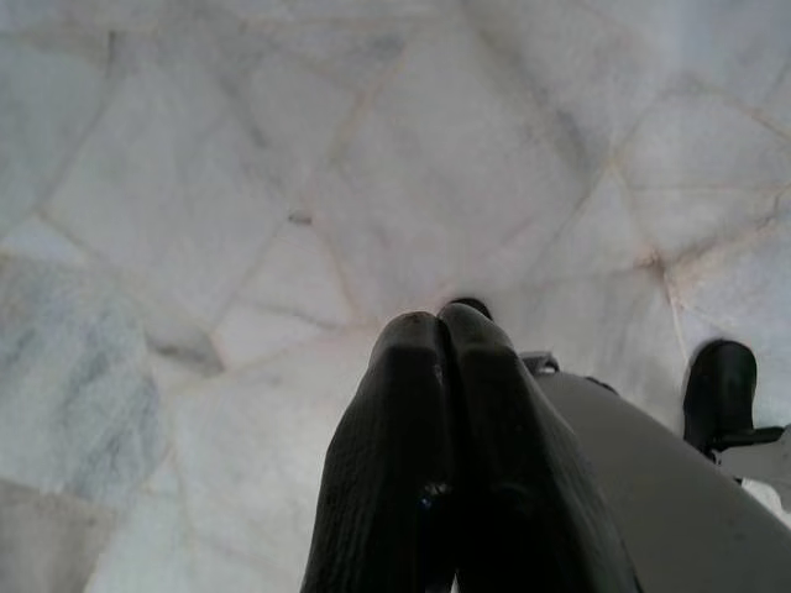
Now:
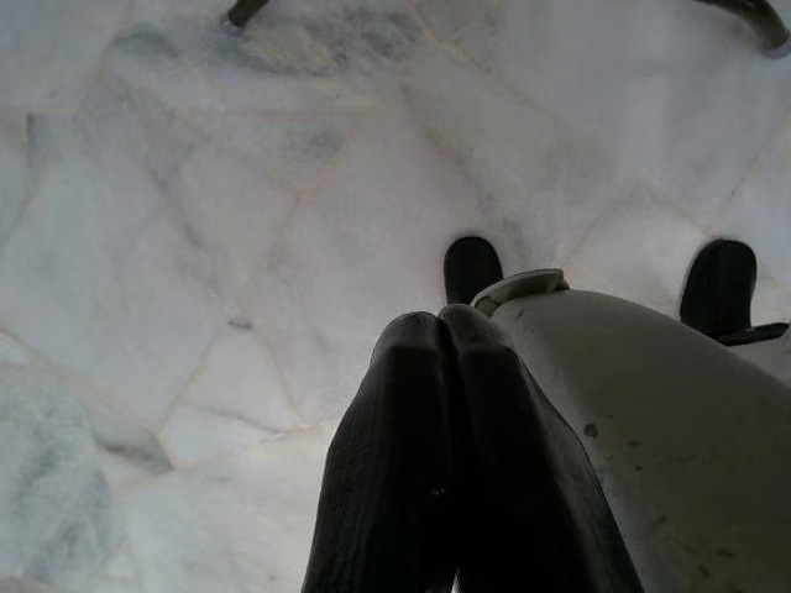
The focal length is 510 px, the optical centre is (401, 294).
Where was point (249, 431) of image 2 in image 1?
[303, 329]
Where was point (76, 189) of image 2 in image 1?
[149, 97]
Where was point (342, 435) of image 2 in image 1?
on the gripper
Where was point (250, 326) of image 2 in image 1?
[310, 221]
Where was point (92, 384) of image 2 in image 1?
[149, 285]
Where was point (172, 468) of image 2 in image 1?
[223, 370]
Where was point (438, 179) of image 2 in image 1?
[494, 76]
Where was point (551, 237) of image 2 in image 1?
[604, 127]
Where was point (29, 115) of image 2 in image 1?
[111, 33]
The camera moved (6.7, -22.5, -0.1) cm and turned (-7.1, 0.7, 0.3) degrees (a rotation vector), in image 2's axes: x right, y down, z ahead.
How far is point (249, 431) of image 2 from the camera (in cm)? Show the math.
Match in image 1: (303, 329)
Lens distortion: small
Without the rotation = (303, 329) rotated by (7.1, -0.7, -0.3) degrees = (297, 266)
Disparity in y = 266 − 431 = -165 px
Pixels from centre = 266 − 294 = -28 px
Depth = (focal length × move down − pixels from centre × move ahead) / disparity = (510 × (-22.5) − (-28) × (-0.1)) / (-165) = (-11475 − 2.8) / (-165) = -11477.8 / (-165) = 69.6 cm
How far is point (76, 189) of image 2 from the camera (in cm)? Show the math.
Match in image 1: (149, 97)
Lens distortion: small
Without the rotation = (149, 97) rotated by (7.1, -0.7, -0.3) degrees = (125, 20)
Disparity in y = 20 − 189 = -169 px
Pixels from centre = 20 − 294 = -274 px
Depth = (focal length × move down − pixels from centre × move ahead) / disparity = (510 × (-22.5) − (-274) × (-0.1)) / (-169) = (-11475 − 27.4) / (-169) = -11502.4 / (-169) = 68.1 cm
